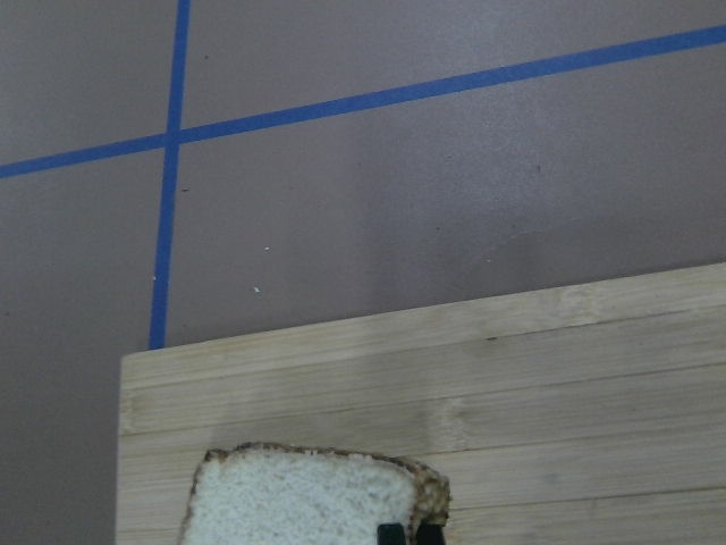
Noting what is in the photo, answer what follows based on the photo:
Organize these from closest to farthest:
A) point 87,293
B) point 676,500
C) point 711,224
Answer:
point 676,500 → point 711,224 → point 87,293

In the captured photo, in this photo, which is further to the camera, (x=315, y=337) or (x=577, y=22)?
(x=577, y=22)

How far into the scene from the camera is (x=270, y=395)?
25.8 cm

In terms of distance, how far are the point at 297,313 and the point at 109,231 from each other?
0.142 meters

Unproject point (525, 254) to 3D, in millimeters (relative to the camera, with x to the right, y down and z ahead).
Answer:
(82, -8, 264)

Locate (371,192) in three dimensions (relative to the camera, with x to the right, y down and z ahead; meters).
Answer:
(0.005, -0.044, 0.294)

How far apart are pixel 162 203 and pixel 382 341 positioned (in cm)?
17.2

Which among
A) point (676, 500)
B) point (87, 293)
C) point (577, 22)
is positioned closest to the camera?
point (676, 500)

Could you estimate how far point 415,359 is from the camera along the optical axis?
0.244 m

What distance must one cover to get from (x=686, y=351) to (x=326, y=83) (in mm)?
241

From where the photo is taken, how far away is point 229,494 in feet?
0.561

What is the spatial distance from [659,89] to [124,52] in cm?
34.5

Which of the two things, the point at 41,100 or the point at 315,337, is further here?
the point at 41,100

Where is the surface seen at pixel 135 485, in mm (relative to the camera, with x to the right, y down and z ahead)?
(-116, 109, 265)

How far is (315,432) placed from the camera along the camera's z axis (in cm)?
24.8

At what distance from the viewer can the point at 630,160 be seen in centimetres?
26.5

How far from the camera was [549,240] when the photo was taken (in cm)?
26.3

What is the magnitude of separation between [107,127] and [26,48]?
119 millimetres

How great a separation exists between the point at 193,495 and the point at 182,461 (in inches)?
3.74

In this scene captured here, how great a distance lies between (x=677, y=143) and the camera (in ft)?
0.860

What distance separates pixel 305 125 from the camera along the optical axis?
318mm

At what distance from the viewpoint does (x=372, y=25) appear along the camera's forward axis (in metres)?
0.326

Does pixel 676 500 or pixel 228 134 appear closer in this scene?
pixel 676 500
